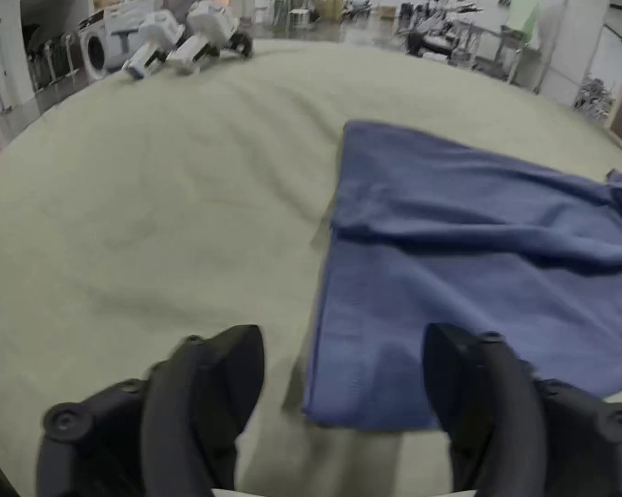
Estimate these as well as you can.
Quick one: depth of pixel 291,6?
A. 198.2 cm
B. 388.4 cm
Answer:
B. 388.4 cm
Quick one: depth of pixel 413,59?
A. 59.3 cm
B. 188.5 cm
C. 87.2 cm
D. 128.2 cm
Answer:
A. 59.3 cm
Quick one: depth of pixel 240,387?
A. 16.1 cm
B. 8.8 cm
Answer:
B. 8.8 cm
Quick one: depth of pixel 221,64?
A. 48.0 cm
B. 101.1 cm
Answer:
A. 48.0 cm
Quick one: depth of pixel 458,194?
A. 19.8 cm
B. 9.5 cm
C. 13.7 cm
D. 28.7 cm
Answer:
A. 19.8 cm
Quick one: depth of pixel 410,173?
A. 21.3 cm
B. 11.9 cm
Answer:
A. 21.3 cm
